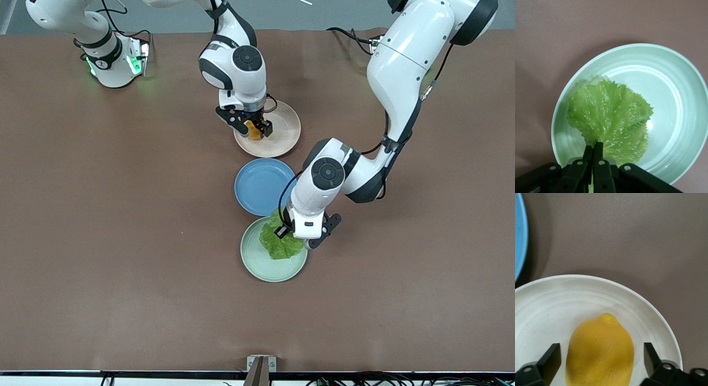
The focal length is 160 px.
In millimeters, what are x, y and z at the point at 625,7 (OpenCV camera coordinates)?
(16, -102, 179)

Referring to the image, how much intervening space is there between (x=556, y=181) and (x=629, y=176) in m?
0.050

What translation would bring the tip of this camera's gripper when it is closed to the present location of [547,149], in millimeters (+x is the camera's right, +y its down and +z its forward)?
(-63, 3, 29)

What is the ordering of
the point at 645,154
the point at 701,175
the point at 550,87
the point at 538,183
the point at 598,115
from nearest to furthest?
the point at 538,183 → the point at 598,115 → the point at 550,87 → the point at 645,154 → the point at 701,175

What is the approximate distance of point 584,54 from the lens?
179 millimetres

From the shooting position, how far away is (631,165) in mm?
112

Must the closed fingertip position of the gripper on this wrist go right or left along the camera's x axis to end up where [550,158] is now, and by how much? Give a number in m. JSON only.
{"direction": "left", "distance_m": 0.060}

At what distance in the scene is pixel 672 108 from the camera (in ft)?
0.697

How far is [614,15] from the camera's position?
178mm

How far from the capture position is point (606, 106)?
0.513ft

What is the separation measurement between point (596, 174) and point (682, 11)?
208 millimetres

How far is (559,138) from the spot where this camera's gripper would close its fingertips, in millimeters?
44

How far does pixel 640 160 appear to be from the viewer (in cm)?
21.8

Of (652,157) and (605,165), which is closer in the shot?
(605,165)

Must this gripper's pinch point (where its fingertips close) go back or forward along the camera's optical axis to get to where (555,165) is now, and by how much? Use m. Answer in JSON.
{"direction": "back", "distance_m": 0.051}

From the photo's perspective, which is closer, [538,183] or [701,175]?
[538,183]

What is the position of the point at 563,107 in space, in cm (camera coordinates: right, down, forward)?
(-5.0, 1.1, 16.3)

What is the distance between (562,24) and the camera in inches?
6.56

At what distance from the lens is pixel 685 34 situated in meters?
0.204

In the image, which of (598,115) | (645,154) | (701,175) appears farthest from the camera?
(701,175)

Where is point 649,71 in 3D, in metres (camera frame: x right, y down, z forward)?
(0.046, -0.030, 0.191)

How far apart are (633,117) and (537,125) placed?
114 millimetres

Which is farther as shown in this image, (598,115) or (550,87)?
(550,87)

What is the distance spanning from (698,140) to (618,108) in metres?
0.132

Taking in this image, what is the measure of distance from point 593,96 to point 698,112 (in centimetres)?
14.4

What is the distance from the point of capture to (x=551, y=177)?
0.102 metres

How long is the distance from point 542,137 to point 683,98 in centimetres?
18.7
